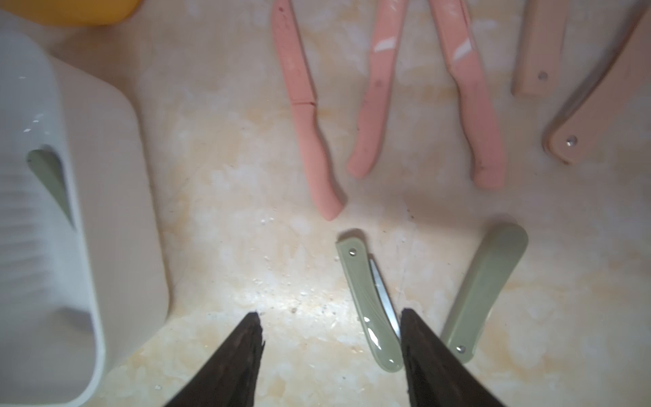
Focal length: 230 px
Prompt: For the fingers to point straight at the white box near (116,211), how much horizontal and vertical travel is needed?
1. right: 6 inches and up: 0 inches
2. left: 6 inches and up: 0 inches
Response: 2

Prompt: For the fingers to point straight at the pink knives near (310,122), how much horizontal and vertical travel is needed?
1. left: 1 inch and up: 2 inches
2. left: 1 inch and down: 2 inches
Response: 1

Prompt: What is the remaining forward travel for the fingers to reach the pink knives near (310,122)?
1. 5 inches
2. 2 inches
Response: 1

